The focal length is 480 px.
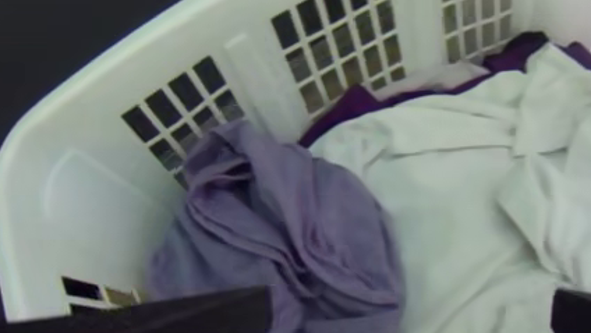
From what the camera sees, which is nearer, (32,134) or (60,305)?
(60,305)

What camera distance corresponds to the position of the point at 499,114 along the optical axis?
399 millimetres

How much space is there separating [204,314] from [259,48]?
0.937ft

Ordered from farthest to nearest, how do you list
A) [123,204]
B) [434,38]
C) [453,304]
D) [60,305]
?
1. [434,38]
2. [123,204]
3. [453,304]
4. [60,305]

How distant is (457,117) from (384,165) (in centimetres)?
7.9

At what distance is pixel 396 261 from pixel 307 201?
73 millimetres

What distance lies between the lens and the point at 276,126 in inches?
16.17

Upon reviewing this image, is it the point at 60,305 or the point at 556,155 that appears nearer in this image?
the point at 60,305

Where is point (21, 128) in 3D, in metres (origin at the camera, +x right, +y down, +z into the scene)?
(-0.194, -0.026, 0.297)

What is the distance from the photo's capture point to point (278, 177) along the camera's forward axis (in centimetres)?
32.8

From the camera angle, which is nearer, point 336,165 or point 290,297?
point 290,297

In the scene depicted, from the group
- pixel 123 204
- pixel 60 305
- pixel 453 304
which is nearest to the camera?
pixel 60 305

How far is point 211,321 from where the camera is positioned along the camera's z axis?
0.278 feet

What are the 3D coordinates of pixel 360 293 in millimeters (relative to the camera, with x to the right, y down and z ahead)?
(39, 79, 292)

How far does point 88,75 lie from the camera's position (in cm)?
29.9

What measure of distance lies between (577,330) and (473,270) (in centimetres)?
23.2

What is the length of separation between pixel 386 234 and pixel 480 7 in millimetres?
237

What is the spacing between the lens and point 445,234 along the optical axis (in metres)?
0.328

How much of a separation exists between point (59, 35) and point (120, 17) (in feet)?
0.418

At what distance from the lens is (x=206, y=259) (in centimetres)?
32.4

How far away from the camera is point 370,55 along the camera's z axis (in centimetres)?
40.4

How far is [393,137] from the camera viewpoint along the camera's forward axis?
40.2 cm

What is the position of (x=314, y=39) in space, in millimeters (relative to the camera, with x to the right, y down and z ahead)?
(12, -98, 364)
